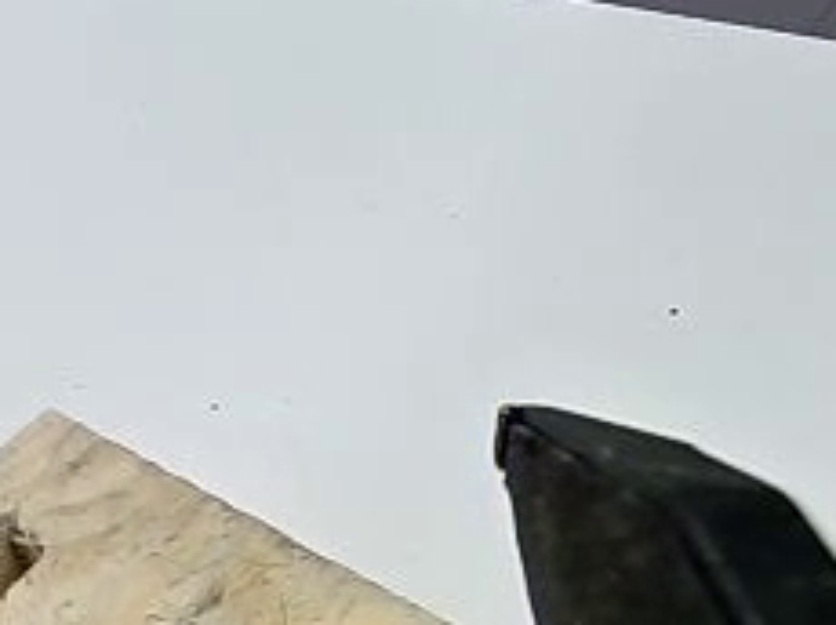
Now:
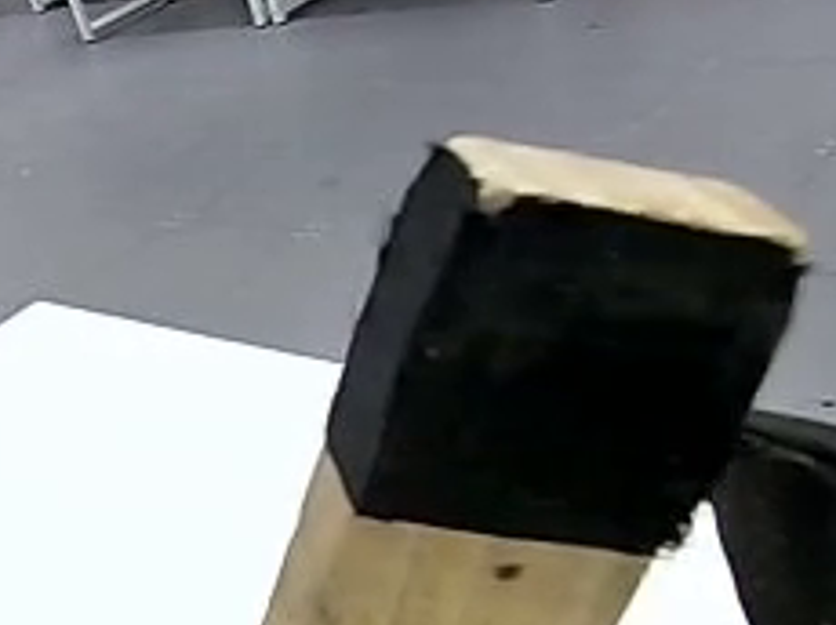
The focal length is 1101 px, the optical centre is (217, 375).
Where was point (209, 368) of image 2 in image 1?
out of view
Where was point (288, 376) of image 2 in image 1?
out of view
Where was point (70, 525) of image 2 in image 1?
out of view
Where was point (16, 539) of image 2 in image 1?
out of view
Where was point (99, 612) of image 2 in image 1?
out of view
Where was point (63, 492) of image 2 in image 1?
out of view
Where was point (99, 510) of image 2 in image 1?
out of view
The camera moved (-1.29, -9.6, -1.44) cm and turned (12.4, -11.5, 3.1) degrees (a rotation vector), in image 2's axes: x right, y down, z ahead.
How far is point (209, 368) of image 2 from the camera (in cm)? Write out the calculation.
Same point in image 1: out of view, so can't triangulate
Depth by eye ≈ 63.3 cm
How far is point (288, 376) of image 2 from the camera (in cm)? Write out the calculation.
Same point in image 1: out of view, so can't triangulate
Depth by eye ≈ 59.7 cm
